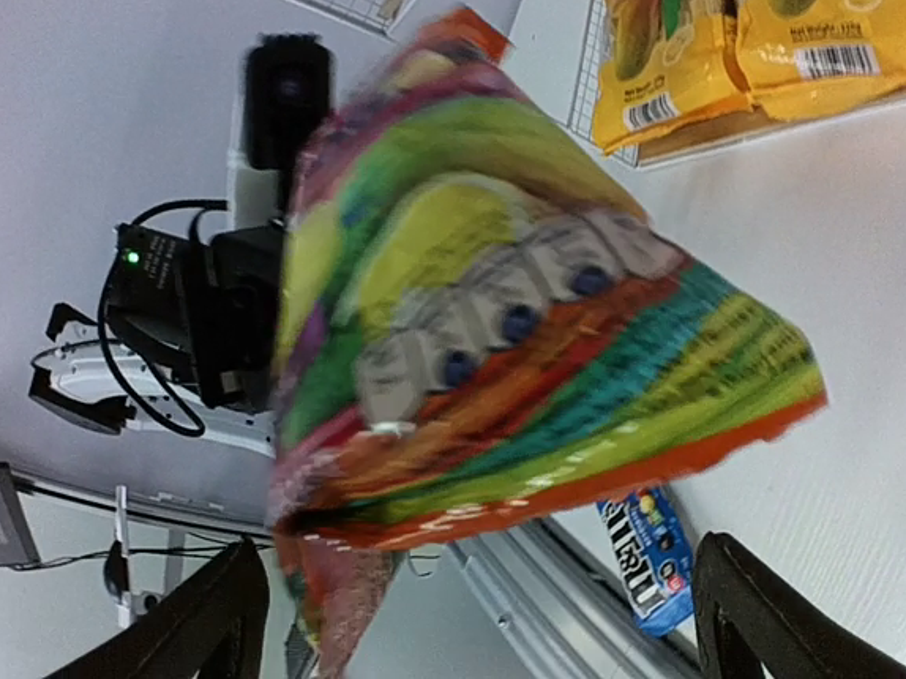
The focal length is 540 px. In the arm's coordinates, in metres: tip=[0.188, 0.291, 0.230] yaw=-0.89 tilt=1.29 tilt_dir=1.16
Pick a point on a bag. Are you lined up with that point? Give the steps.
Bag: pixel (507, 332)
Going straight down, the gripper lands at: (882, 533)
Gap right in the picture ≈ 0.050 m (as if seen from straight overhead; perspective puts the point's pixel left of the landing spot)
Gap up in the picture ≈ 0.022 m
Picture right, in the arm's axes = (cos(yaw), sin(yaw)) = (cos(-0.89), sin(-0.89)) = (0.629, -0.777)
Picture up, in the arm's axes = (-sin(yaw), cos(yaw)) = (0.777, 0.629)
Move = gap right · picture right + gap up · picture up = 0.050 · (0.629, -0.777) + 0.022 · (0.777, 0.629) = (0.049, -0.025) m
Goal = tip + move = (0.188, 0.291) + (0.049, -0.025) = (0.237, 0.266) m
Length of the move = √(0.049² + (-0.025)²) = 0.055 m
Lined up (within 0.02 m)? 0.055 ≥ 0.02, so no
